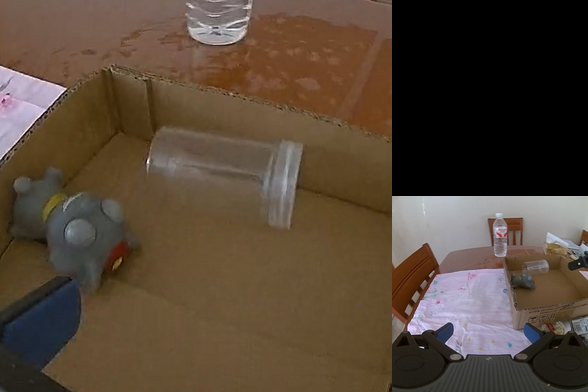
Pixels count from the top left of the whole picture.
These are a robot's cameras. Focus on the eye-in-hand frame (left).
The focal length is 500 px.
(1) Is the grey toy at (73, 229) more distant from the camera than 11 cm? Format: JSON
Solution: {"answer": true}
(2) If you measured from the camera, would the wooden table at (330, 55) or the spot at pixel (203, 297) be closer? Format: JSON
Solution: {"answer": "spot at pixel (203, 297)"}
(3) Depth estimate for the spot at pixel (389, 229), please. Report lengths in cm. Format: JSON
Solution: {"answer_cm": 31.3}
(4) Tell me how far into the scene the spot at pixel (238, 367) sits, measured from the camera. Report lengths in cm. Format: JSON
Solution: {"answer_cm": 25.5}
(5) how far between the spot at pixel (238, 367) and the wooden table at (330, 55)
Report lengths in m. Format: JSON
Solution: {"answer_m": 0.329}
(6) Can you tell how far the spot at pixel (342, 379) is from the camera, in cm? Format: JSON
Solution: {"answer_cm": 24.6}
